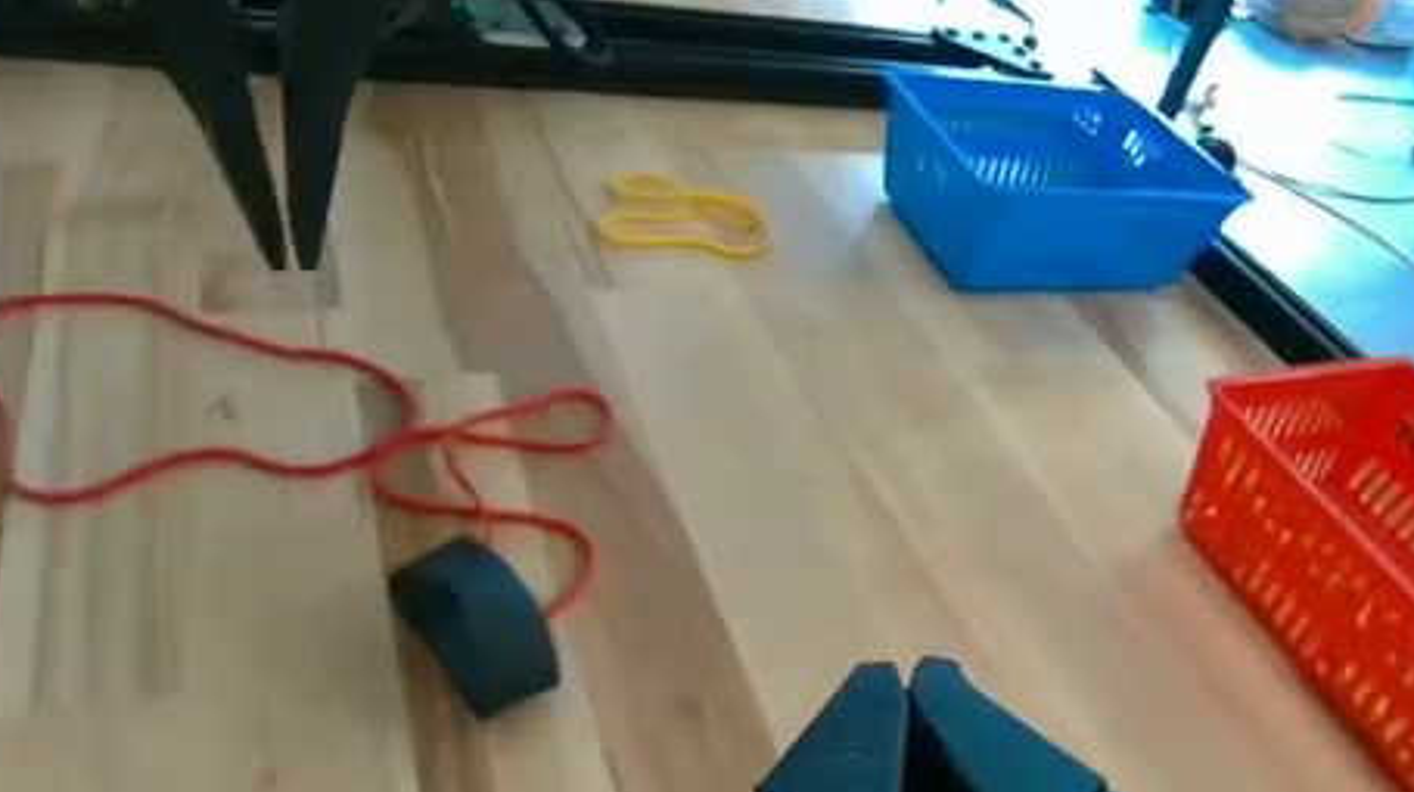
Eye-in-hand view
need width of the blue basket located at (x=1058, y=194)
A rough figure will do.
16cm.

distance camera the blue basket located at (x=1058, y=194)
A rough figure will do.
42cm.

